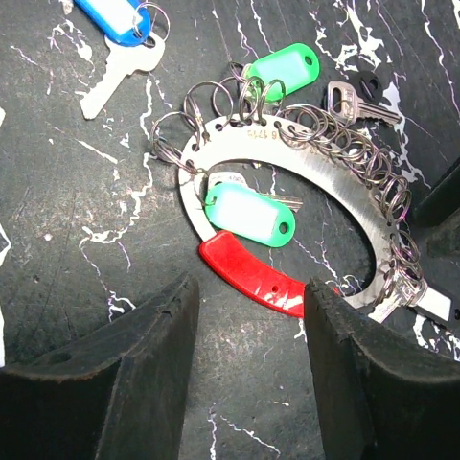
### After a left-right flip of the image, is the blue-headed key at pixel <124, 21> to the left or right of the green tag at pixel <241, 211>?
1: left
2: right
2

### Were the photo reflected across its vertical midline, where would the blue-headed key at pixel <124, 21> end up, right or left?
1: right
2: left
1

